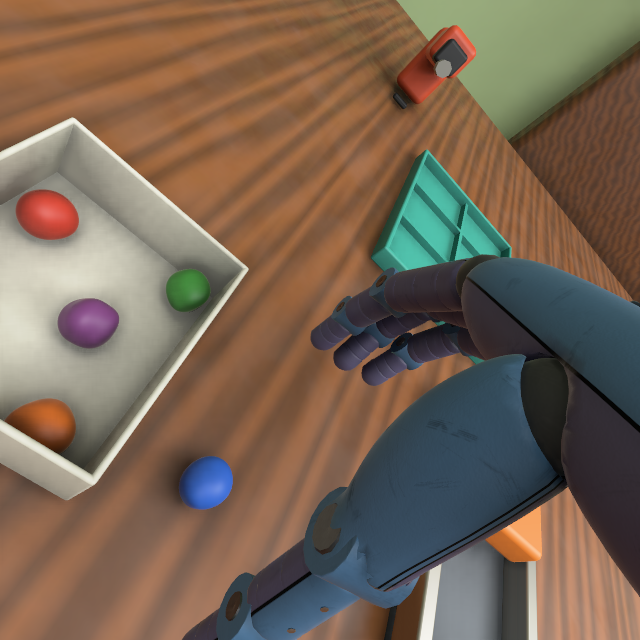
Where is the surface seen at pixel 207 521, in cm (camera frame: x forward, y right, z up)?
(20.7, -5.4, -9.6)

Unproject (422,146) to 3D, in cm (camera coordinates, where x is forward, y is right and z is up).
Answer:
(59.8, 14.1, 23.8)

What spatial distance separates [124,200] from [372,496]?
205mm

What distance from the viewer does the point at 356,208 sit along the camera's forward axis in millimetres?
417

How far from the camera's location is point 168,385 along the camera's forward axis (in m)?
0.223

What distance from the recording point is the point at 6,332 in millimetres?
185

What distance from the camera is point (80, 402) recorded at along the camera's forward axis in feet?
0.628

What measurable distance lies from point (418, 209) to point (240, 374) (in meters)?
0.324

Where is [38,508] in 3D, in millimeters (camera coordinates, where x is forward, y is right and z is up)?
(169, -109, -73)

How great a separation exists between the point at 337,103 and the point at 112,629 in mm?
492

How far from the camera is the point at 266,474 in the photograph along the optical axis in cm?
23.7

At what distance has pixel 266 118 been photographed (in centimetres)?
38.4

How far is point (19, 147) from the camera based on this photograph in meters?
0.184

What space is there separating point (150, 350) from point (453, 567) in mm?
242

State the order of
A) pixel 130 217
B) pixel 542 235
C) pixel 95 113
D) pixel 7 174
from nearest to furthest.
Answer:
1. pixel 7 174
2. pixel 130 217
3. pixel 95 113
4. pixel 542 235

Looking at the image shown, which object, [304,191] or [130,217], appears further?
[304,191]

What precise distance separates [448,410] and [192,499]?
147 mm

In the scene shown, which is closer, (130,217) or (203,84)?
(130,217)

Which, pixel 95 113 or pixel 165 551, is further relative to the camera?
pixel 95 113

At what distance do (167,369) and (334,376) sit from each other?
0.138m

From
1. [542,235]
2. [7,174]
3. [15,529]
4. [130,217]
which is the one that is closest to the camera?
[15,529]

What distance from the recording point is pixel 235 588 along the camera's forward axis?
122 mm

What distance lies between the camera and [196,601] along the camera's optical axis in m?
0.190
